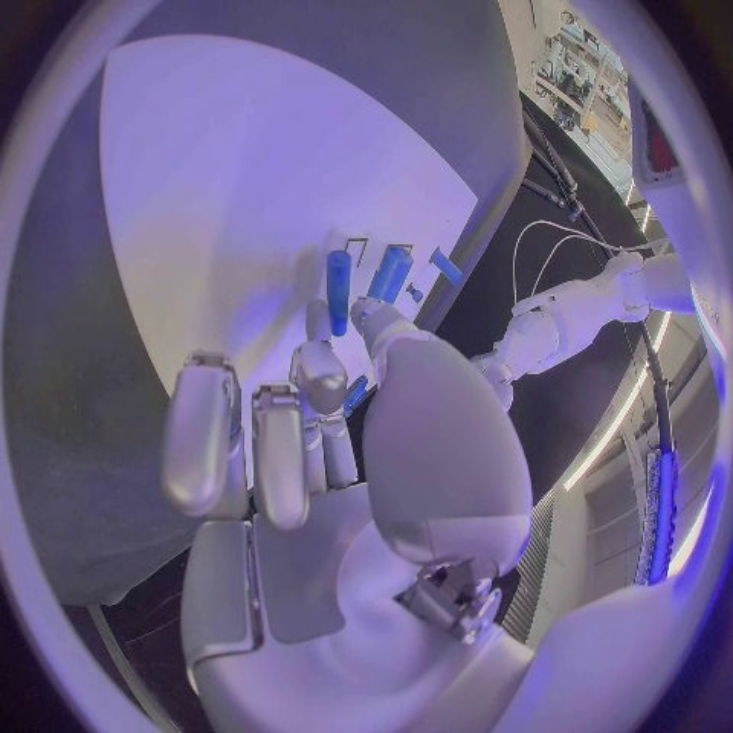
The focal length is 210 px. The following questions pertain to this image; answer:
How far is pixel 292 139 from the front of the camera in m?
0.063

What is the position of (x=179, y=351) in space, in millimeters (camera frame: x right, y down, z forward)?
(-91, -5, 80)

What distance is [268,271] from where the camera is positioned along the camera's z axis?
0.097 meters

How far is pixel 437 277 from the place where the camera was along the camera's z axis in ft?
1.047

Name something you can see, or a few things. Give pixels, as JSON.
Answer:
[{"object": "cylinder", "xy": [338, 292]}]

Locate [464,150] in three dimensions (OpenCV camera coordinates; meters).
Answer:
(0.104, -0.171, 0.146)

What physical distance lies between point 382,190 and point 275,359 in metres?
0.122

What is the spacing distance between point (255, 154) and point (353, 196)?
0.061 meters

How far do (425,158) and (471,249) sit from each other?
14.45 inches

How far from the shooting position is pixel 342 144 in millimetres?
79

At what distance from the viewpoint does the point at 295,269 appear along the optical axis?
11.0 cm

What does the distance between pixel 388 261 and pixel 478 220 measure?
0.313m

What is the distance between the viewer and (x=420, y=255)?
21.9cm

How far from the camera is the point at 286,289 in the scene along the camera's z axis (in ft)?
0.373

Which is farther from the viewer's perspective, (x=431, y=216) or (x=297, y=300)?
(x=431, y=216)

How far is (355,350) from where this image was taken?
0.255 meters

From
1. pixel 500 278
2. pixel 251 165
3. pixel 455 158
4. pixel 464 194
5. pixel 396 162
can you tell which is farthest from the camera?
pixel 500 278

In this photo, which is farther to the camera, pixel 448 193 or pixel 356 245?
pixel 448 193
